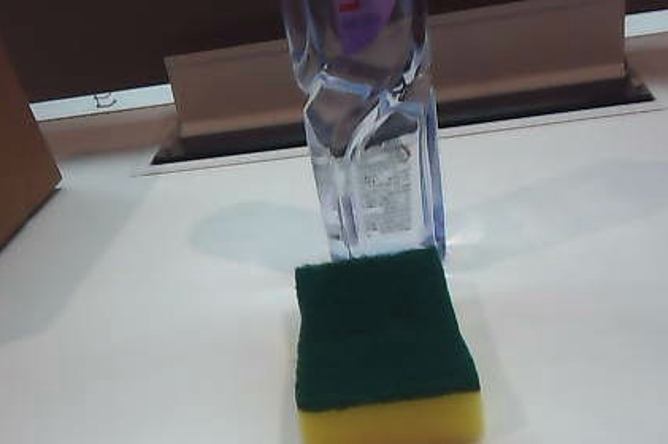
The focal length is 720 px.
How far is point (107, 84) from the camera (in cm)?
65.3
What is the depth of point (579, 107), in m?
0.514
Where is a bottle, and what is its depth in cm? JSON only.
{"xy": [354, 3], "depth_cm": 28.6}
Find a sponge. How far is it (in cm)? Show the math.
Location: (386, 370)
Endpoints: (297, 367), (464, 342)
Span in the image = √((464 - 297)² + (367 - 342)²) = 169 px
Physical span ≈ 6.6 cm
Depth = focal length × physical span / span in the image = 720 × 6.6 / 169 = 28.1 cm
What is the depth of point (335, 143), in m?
0.329
